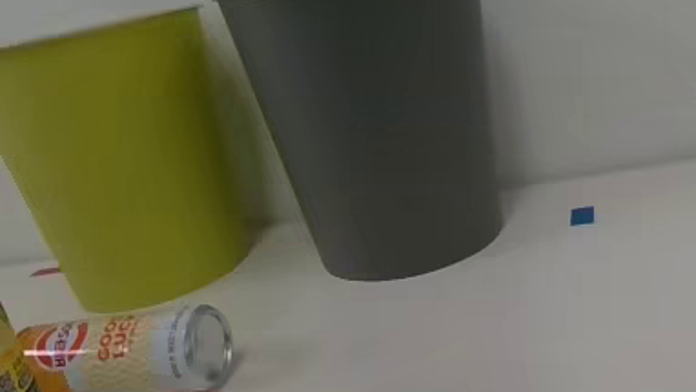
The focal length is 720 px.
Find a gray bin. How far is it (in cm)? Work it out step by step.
Location: (378, 106)
Edge pixels: (277, 145), (485, 96)
Span in the image = √((485 − 277)² + (145 − 96)²) = 214 px
True span ≈ 16.1 cm
Depth = focal length × true span ÷ span in the image = 720 × 16.1 ÷ 214 = 54.2 cm
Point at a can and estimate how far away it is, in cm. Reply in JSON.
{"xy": [183, 349], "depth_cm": 41.8}
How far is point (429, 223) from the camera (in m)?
0.536
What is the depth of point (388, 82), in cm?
49.2
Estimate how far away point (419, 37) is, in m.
0.487
